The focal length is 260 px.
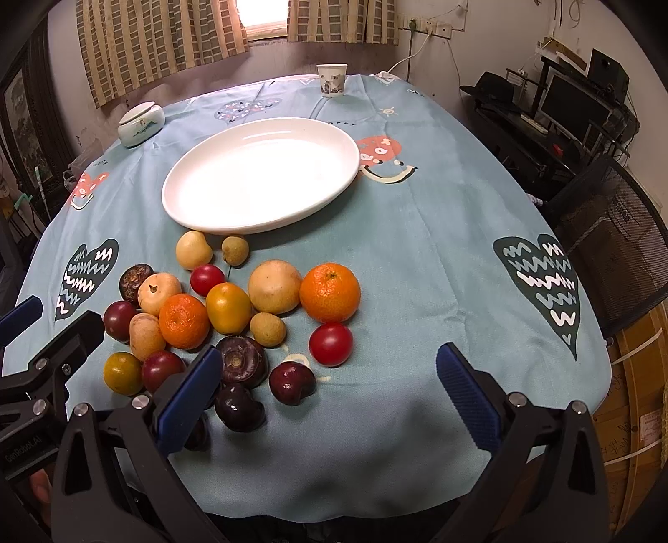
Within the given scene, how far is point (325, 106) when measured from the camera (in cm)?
46.1

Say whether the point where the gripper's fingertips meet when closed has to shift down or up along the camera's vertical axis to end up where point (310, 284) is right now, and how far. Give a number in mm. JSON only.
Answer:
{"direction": "up", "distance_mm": 29}

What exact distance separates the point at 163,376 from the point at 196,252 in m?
0.12

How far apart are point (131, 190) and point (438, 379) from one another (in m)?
0.51

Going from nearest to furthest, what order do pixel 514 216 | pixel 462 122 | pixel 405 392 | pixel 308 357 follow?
pixel 405 392 → pixel 308 357 → pixel 514 216 → pixel 462 122

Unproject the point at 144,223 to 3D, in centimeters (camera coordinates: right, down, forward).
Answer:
(-25.4, -6.8, 27.9)

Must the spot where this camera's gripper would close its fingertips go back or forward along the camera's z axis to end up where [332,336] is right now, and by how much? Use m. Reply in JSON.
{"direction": "forward", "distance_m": 0.045}

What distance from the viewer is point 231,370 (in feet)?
0.54

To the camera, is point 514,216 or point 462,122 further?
point 462,122

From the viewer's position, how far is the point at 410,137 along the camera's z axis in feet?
1.20

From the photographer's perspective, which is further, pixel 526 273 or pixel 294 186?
pixel 294 186

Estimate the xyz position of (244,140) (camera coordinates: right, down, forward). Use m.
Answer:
(-0.137, -0.213, 0.355)

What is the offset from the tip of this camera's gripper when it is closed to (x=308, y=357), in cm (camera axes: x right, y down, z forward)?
(-1.8, 2.8, 5.8)

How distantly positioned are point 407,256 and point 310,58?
118.4 centimetres

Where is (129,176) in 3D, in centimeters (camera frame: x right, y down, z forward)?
(-39.3, -19.0, 36.0)

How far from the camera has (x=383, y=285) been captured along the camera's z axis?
22.0cm

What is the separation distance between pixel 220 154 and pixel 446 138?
36.7 cm

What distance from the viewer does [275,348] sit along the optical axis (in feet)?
0.63

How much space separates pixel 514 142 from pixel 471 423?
111.5cm

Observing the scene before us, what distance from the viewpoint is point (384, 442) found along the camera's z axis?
145 millimetres

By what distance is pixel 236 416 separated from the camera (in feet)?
0.45

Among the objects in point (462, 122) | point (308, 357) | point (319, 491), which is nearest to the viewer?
point (319, 491)

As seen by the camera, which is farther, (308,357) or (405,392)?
(308,357)

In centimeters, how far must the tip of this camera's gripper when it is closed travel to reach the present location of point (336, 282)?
6.1

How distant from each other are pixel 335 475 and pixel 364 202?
26.6 centimetres

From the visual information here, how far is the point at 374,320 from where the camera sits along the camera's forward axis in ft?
0.66

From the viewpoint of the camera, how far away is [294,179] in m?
0.30
